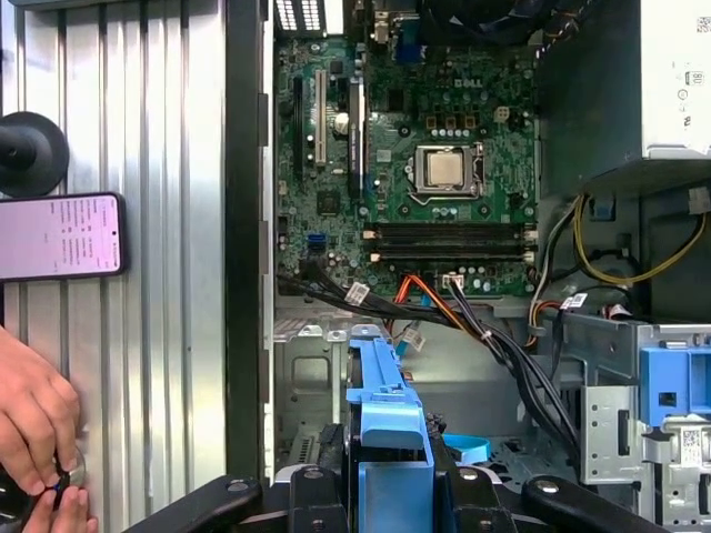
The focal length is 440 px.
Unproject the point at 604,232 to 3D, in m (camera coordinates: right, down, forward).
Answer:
(0.244, -0.038, 0.426)

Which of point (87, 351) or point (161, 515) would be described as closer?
point (161, 515)

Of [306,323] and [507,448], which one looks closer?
[306,323]

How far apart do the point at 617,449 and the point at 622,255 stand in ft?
0.722

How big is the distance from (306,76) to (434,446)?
371mm

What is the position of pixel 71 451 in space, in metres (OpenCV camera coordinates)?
(-0.262, 0.166, 0.400)

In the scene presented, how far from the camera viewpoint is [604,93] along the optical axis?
1.034 feet

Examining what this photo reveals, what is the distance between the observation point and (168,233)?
42.5 centimetres

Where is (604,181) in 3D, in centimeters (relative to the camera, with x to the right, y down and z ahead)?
(19.8, -7.2, 34.6)

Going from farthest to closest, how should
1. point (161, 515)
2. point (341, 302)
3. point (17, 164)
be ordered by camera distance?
point (17, 164) > point (341, 302) > point (161, 515)

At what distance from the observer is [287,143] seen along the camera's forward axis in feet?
1.347

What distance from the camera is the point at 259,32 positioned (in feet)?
0.846

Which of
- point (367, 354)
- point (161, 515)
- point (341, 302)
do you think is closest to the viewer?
point (161, 515)

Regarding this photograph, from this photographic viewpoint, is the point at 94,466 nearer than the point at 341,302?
No

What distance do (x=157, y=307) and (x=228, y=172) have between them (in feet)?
0.751

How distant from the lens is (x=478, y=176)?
41.2 cm

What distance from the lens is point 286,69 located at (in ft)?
1.351

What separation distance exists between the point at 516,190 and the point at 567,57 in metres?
0.118

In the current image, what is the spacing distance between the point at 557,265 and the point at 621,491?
20.5cm

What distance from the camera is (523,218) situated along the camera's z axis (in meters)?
0.415

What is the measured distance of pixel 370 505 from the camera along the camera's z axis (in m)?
0.118

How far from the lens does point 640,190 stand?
0.387 meters

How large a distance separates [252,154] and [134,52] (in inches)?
10.81
